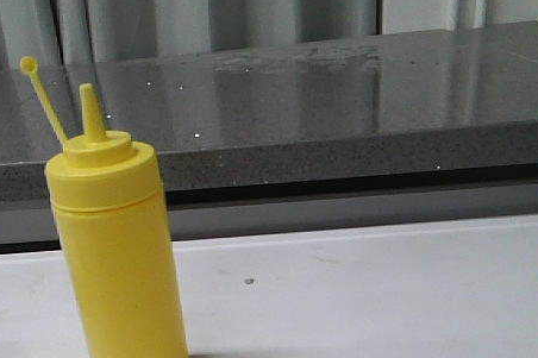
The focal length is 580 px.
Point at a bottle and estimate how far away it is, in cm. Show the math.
Pixel: (105, 182)
Edge pixels: (61, 242), (167, 219)
Size in the image = sqrt((167 - 61)**2 + (242 - 219)**2) = 108 px
True size ~ 6.0 cm
Distance from the camera = focal length * true size / size in the image = 580 * 6.0 / 108 = 32.2 cm
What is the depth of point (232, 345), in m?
0.436
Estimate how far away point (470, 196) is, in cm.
57.6
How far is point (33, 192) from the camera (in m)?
0.574
